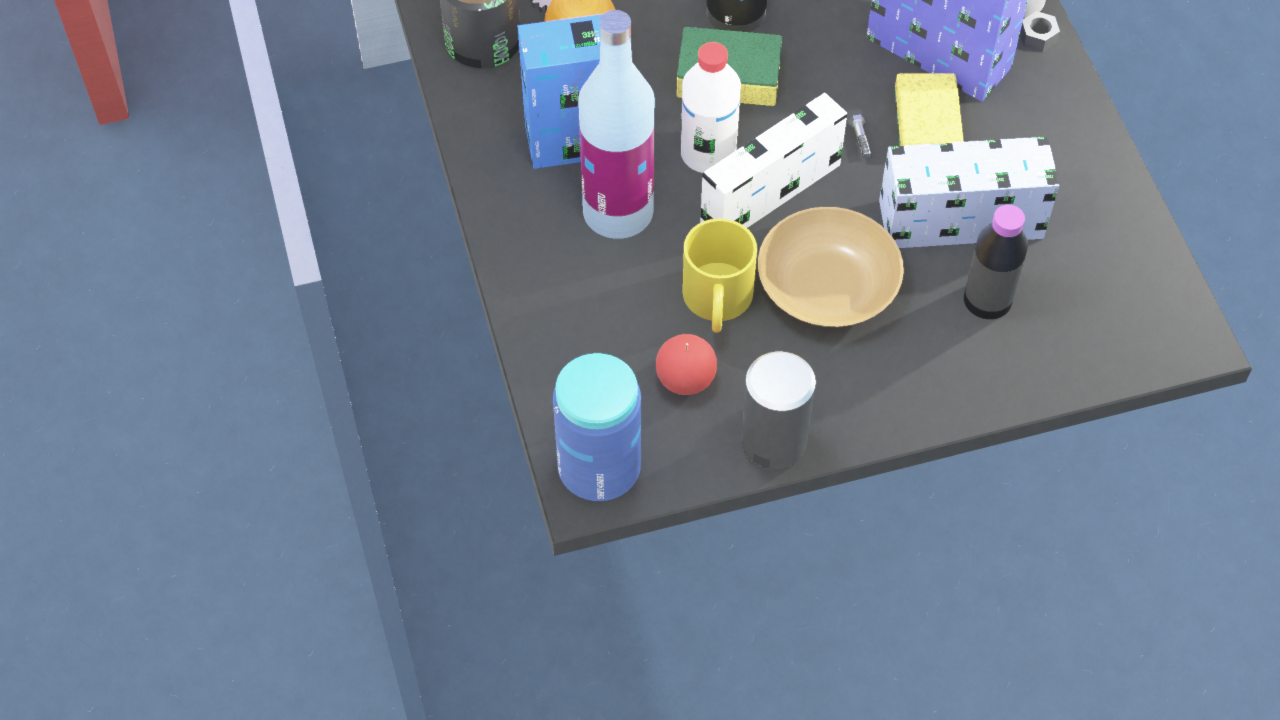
camera range to the box seen at <775, 164> (metres):
2.09
the mug seen at <719, 270> distance from viewpoint (metres):
2.11
the bottle seen at <616, 137> / the mug seen at <719, 270> distance (metres):
0.20
measured distance the bolt seen at <860, 134> to the box seen at <775, 164> (metres):
0.16
Distance (the surface at <905, 195>, the surface at <154, 616>) (metres):
1.31
closer to viewer the bottle seen at <616, 137> vs the surface at <154, 616>:
bottle seen at <616, 137>
